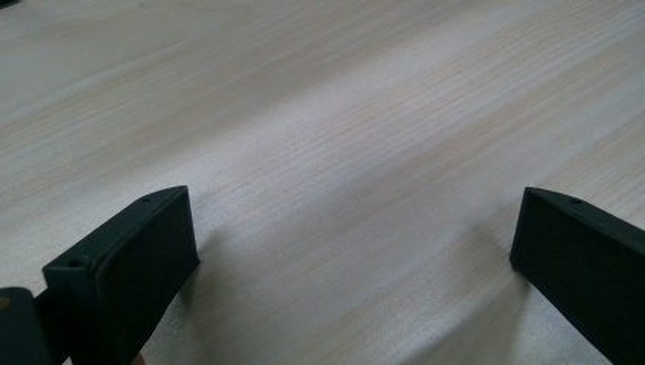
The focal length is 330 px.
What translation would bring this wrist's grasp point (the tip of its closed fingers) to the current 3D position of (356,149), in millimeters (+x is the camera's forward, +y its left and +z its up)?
(5, -3, 19)

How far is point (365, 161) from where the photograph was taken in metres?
0.12

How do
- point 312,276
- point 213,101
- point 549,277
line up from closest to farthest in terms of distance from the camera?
1. point 549,277
2. point 312,276
3. point 213,101

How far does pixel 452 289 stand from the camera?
9.8cm

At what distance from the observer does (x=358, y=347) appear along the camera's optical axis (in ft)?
0.30

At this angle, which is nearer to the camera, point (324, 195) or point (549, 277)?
point (549, 277)

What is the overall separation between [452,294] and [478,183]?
0.129 feet

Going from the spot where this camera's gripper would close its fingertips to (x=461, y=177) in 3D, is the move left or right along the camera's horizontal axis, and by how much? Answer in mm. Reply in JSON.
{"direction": "right", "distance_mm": 39}

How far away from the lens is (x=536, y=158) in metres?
0.12

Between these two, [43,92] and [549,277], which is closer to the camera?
[549,277]

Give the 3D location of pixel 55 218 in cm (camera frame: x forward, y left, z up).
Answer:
(10.7, 8.7, -1.2)

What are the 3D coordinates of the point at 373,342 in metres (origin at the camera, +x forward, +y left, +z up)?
(0.092, -0.014, -0.045)

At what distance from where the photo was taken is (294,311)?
0.10 m

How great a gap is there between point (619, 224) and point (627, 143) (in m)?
0.08

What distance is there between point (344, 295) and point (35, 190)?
109mm

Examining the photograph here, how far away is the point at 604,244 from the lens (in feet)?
0.20

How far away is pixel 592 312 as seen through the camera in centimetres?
6.7

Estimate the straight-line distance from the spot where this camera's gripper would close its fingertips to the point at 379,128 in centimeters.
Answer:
3.1

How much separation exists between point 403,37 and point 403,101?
3.5 cm

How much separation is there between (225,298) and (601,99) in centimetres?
15.6

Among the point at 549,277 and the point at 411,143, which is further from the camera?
the point at 411,143

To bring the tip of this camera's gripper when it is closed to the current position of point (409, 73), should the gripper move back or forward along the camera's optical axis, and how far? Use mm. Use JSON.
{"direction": "forward", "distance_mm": 20}

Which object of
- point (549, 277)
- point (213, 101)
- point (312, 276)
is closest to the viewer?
point (549, 277)

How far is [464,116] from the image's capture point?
0.12m

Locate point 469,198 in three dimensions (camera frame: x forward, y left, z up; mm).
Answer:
(111, -49, -5)

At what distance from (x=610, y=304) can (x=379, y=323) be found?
0.174 ft

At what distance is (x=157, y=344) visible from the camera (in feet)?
0.30
